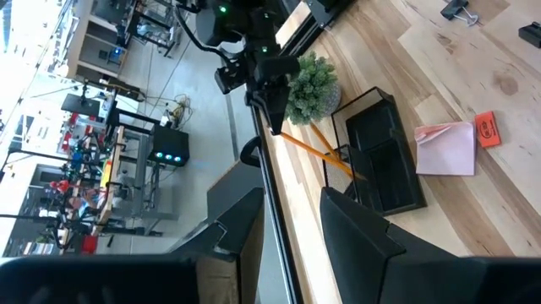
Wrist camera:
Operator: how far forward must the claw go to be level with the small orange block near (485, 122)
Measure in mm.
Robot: 268 millimeters
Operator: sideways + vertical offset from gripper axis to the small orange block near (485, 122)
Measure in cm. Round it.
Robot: 28 centimeters right, 3 centimeters down
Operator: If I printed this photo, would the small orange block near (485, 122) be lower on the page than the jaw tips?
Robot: no
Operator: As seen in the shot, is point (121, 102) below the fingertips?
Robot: no
